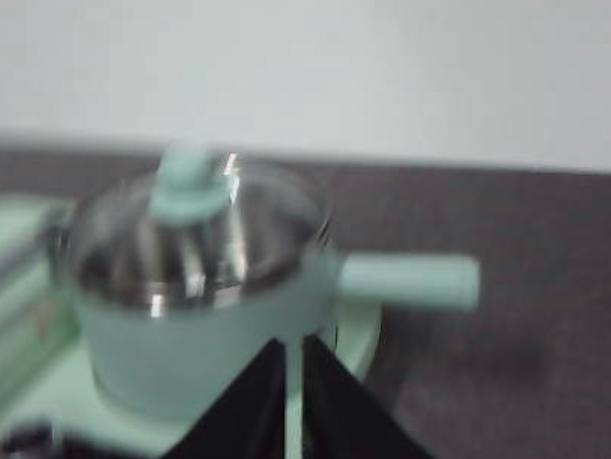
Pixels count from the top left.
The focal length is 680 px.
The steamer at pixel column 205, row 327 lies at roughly 34.0 cm from the camera.
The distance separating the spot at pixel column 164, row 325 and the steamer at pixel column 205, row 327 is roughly 2.0 cm.
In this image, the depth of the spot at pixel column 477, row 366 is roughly 48.7 cm.
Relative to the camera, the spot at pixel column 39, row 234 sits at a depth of 43.4 cm.
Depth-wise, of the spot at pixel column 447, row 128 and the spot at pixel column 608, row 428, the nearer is the spot at pixel column 608, row 428.
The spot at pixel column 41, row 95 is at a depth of 93.3 cm.
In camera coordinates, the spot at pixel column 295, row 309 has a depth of 36.3 cm.
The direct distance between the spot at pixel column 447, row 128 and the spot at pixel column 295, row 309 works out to 46.8 cm.
